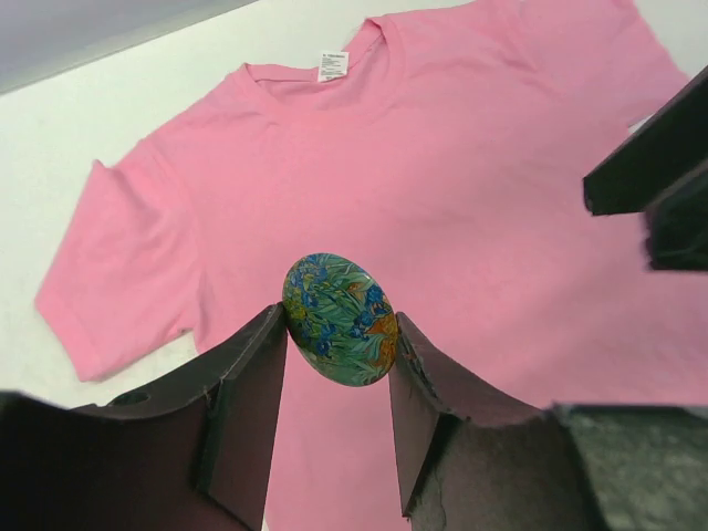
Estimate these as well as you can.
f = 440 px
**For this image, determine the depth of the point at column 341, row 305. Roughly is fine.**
5 in

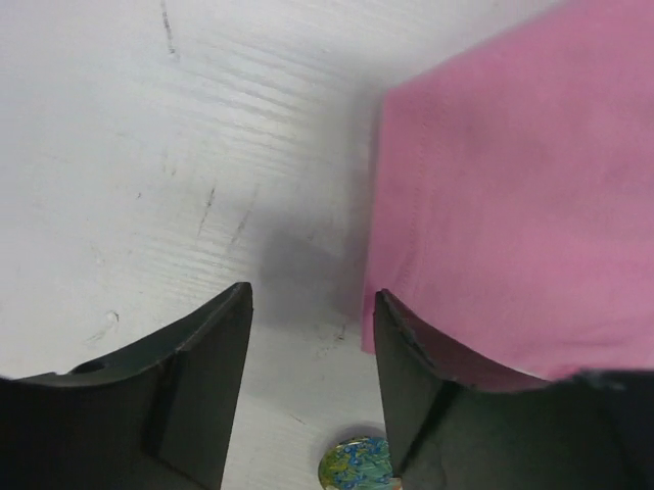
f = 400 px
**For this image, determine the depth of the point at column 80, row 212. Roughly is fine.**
6 in

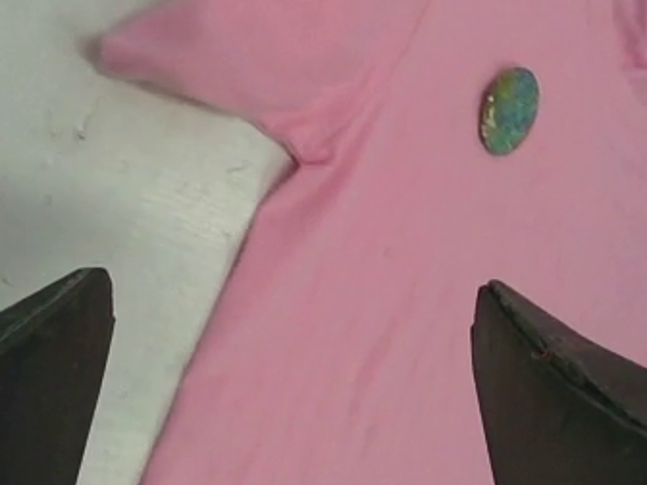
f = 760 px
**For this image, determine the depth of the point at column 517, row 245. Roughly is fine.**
16 in

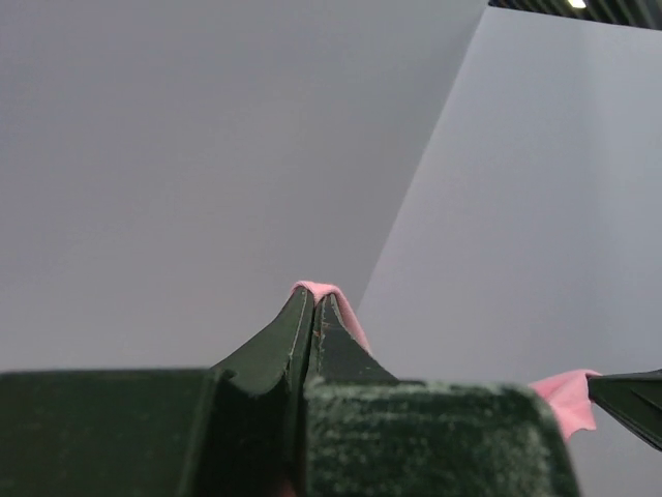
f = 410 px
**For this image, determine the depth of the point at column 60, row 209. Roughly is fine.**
22 in

